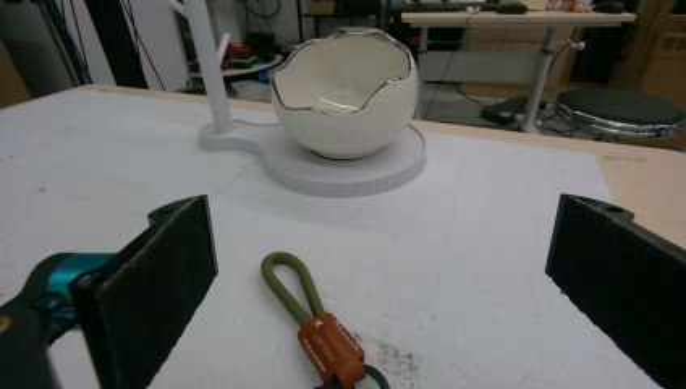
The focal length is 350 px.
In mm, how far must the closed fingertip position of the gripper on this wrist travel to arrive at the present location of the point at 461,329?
120

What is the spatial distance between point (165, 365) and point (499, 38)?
2.52m

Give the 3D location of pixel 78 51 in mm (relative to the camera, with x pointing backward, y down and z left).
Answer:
(-1317, -545, 997)

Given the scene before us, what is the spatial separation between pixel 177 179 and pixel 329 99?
0.17 metres

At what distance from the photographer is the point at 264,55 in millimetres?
3078

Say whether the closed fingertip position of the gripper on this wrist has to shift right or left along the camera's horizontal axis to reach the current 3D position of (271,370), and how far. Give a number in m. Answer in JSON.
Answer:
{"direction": "left", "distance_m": 0.045}

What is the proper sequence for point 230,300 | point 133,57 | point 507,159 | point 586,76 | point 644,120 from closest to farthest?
point 230,300 < point 507,159 < point 644,120 < point 133,57 < point 586,76

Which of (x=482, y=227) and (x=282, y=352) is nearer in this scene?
(x=282, y=352)

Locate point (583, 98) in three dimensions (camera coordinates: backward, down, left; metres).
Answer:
(-1.026, -0.286, -0.711)

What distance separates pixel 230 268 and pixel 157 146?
9.45 inches

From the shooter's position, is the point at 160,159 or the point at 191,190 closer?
the point at 191,190

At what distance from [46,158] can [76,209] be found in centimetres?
14.4

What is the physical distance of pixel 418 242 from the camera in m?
0.26

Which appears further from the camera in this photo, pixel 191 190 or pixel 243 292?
pixel 191 190

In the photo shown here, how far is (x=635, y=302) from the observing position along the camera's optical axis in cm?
7.1

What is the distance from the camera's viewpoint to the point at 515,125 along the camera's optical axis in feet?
6.42

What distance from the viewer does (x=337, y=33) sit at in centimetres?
34.1

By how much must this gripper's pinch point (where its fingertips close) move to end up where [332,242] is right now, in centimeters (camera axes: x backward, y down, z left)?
(-14.6, 2.6, 1.6)

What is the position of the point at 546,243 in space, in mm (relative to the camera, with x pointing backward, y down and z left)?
(-250, 35, -146)

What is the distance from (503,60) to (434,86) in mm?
543

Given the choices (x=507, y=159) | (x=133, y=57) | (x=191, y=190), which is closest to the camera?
(x=191, y=190)

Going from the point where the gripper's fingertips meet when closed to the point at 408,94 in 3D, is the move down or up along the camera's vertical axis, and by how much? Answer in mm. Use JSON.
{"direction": "up", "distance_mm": 93}

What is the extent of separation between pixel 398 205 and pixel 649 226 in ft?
0.67

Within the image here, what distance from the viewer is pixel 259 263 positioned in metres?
0.24

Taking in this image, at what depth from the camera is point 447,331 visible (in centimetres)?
19.4

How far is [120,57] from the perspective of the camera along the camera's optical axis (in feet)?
4.06

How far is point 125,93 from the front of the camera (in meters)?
0.63
